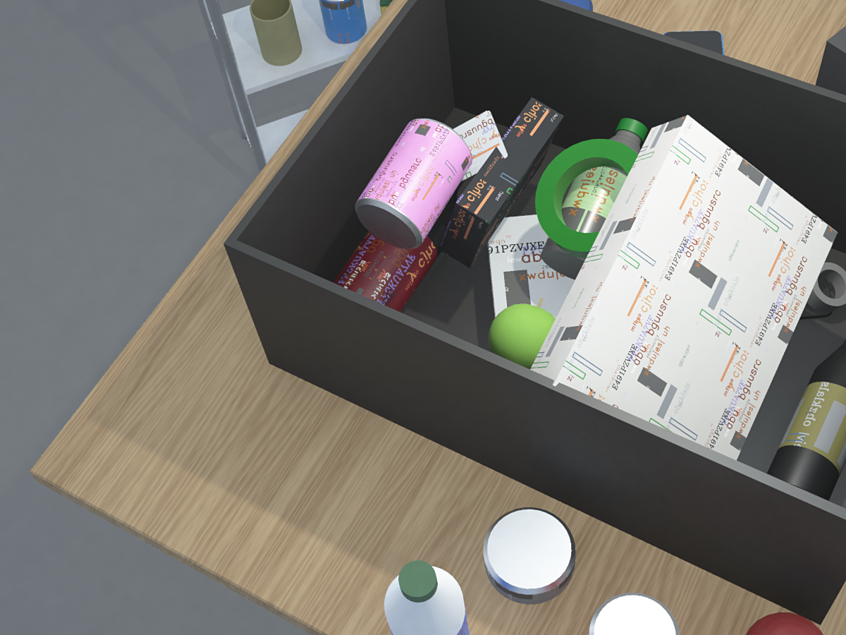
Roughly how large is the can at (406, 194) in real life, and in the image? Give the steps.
Physical size ~ 12.6 cm
Edge pixels: (379, 237), (451, 128)
Size in the image = sqrt((451 - 379)**2 + (237 - 128)**2) = 131 px
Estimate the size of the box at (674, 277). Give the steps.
Physical size ~ 19.9 cm
Edge pixels: (596, 238), (791, 336)
Size in the image = sqrt((791 - 596)**2 + (336 - 238)**2) = 218 px
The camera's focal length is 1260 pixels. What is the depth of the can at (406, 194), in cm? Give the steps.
Depth = focal length * physical size / size in the image = 1260 * 12.6 / 131 = 121.2 cm
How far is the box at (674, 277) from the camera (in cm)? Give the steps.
Depth = focal length * physical size / size in the image = 1260 * 19.9 / 218 = 115.0 cm
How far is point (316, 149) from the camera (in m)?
1.213
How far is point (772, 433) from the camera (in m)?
1.234
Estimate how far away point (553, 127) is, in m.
1.279
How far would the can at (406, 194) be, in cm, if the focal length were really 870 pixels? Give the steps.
Depth = focal length * physical size / size in the image = 870 * 12.6 / 131 = 83.7 cm
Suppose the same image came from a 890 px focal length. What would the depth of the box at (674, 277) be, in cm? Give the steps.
Depth = focal length * physical size / size in the image = 890 * 19.9 / 218 = 81.2 cm
